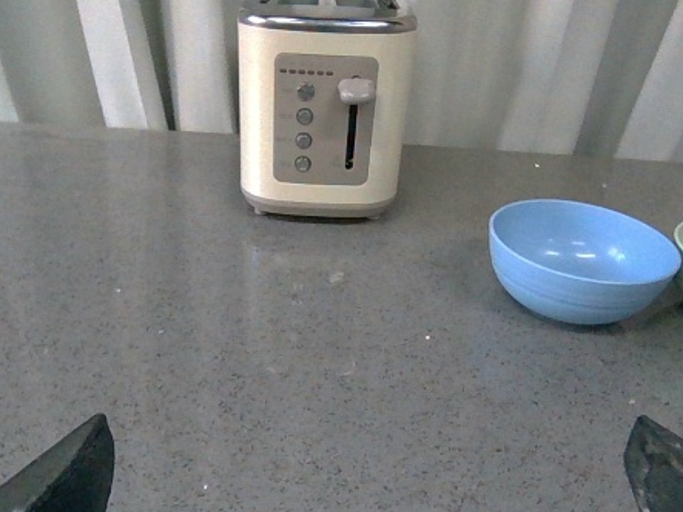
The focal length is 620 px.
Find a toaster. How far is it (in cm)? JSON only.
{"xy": [326, 51], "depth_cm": 48.5}
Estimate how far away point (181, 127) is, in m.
0.802
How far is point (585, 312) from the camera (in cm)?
41.5
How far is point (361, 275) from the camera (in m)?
0.501
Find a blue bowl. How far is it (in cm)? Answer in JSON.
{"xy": [551, 252], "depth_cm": 50.4}
